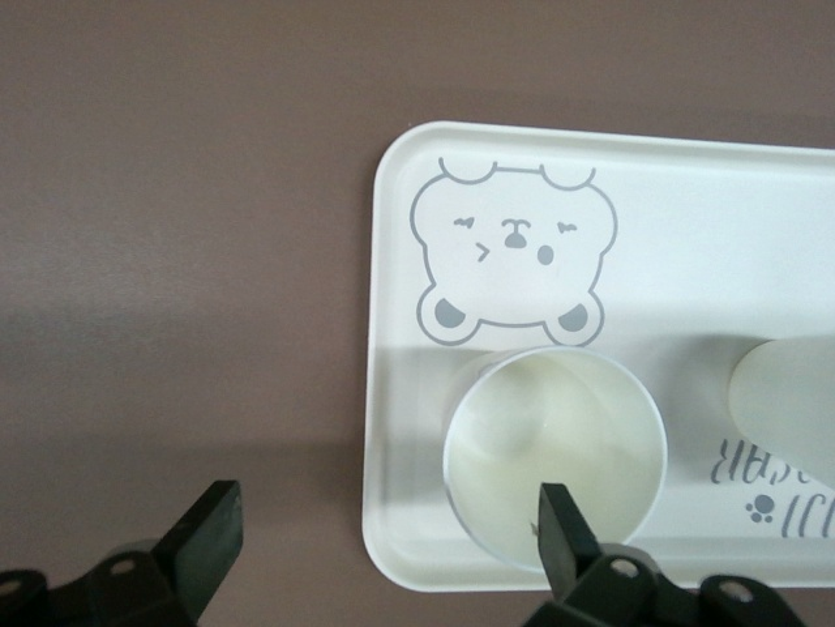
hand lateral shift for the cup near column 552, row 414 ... 0.074 metres to the right
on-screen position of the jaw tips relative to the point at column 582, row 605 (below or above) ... Above
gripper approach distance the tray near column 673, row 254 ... 0.099 metres
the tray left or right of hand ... Right
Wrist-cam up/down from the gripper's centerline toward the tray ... Up
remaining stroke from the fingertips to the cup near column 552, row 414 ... 0.083 metres
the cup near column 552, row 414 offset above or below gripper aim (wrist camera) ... 0.009 metres up
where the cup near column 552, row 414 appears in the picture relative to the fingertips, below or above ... Above
